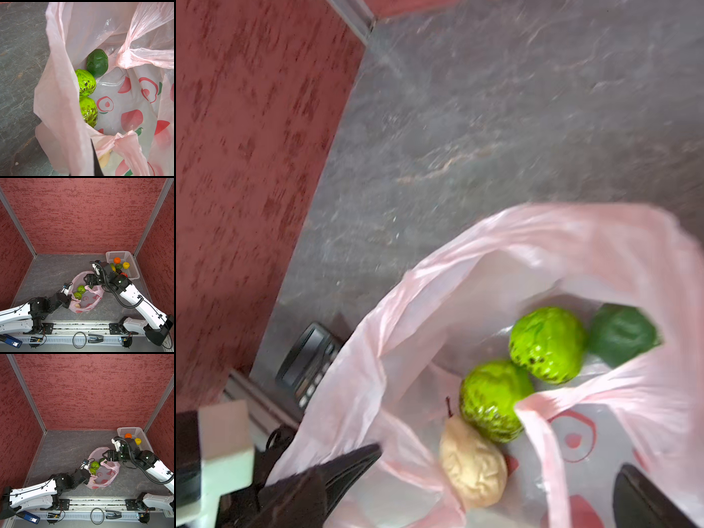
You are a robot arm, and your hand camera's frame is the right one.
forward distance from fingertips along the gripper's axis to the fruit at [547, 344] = 19.8cm
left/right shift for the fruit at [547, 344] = 7.9cm right
